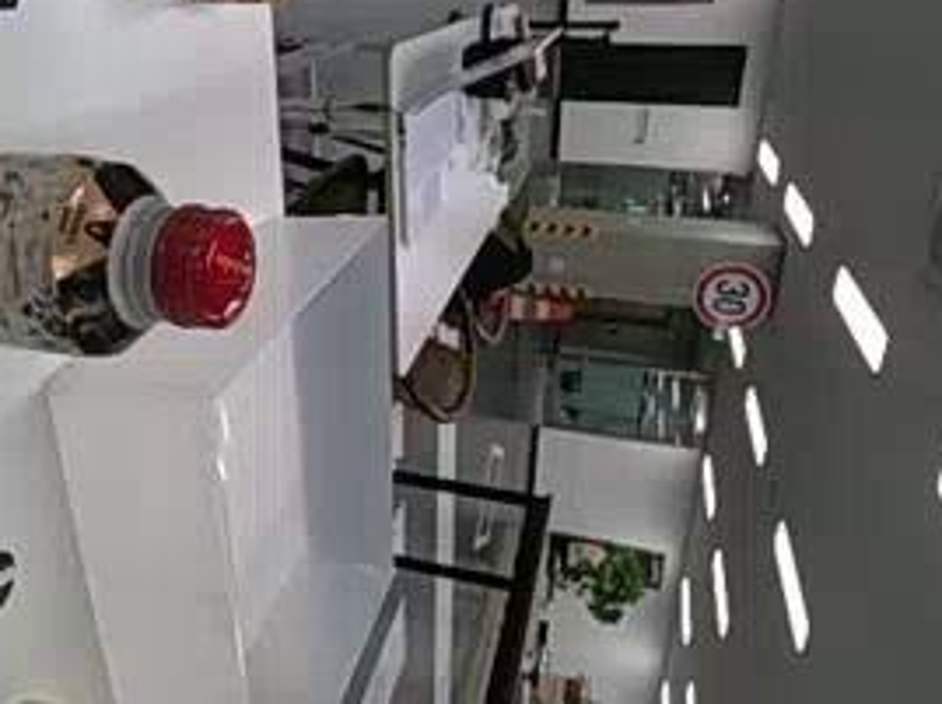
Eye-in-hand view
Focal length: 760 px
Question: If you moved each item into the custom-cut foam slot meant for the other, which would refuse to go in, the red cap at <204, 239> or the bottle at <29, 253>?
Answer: The bottle.

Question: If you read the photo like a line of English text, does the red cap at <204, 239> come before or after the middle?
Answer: Before.

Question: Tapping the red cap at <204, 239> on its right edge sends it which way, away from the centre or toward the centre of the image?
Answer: Away from the centre.

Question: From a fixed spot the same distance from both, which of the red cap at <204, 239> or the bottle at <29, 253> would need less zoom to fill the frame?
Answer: The bottle.

